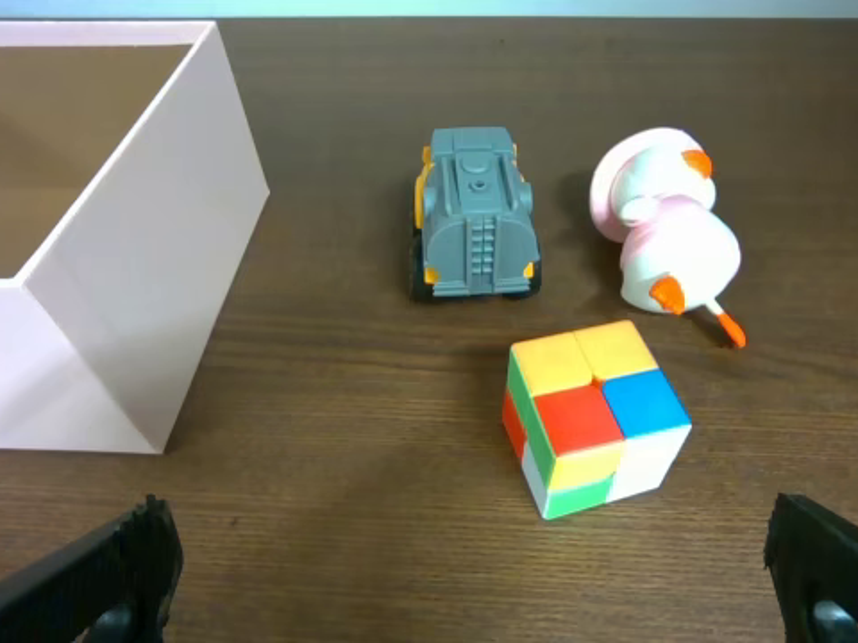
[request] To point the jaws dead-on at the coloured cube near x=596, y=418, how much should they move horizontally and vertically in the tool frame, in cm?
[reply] right 4.7 centimeters, down 4.2 centimeters
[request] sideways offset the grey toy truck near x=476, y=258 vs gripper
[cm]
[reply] right 0.7 centimeters
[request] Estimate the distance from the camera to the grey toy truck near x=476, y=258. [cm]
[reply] 25.5 centimeters
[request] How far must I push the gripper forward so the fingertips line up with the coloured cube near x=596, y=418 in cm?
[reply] 9.4 centimeters
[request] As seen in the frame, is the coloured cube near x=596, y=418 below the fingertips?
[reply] no
